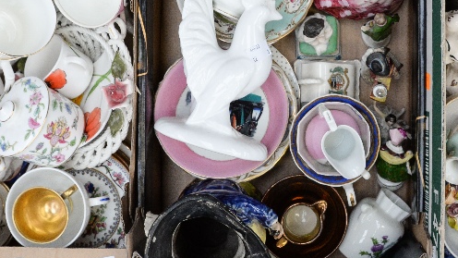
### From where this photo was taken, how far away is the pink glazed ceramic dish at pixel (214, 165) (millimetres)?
590

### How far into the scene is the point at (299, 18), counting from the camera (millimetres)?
605

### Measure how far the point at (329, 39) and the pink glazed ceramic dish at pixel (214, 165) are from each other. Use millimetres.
193

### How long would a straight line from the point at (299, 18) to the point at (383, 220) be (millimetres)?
238

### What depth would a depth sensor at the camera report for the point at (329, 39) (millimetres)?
630

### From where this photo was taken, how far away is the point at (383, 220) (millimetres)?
590

